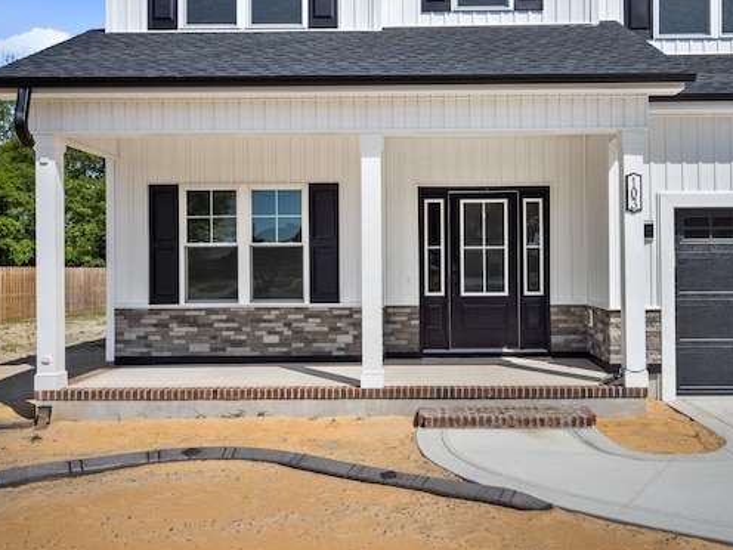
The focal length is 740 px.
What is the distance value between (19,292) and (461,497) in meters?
20.0

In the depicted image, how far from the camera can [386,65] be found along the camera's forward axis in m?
7.66

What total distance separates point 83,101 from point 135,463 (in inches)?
151

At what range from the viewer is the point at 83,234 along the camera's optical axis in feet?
112

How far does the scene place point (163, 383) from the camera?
8375mm

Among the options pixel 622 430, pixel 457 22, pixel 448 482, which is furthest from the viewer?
pixel 457 22

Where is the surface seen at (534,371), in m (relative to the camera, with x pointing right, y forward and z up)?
(1.98, 8.63, -1.14)

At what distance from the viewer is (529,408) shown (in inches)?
291

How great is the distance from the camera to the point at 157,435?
7.20 metres

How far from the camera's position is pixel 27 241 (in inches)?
1264

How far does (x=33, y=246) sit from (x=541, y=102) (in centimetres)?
2899

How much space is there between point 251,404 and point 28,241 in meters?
27.8

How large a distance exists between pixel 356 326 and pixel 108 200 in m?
3.59

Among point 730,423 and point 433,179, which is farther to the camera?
point 433,179

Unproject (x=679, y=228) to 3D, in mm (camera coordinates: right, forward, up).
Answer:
(3615, 8345, 538)

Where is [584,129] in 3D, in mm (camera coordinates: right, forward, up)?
(2233, 7440, 1491)

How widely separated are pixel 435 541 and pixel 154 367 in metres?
6.22

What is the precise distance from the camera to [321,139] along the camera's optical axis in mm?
9694

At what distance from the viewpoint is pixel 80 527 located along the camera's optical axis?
15.4 feet

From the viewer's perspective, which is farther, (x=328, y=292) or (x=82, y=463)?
(x=328, y=292)

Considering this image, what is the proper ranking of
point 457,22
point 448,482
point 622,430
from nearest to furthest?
1. point 448,482
2. point 622,430
3. point 457,22

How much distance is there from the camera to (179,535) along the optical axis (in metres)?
4.51

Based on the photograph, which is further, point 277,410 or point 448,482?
point 277,410
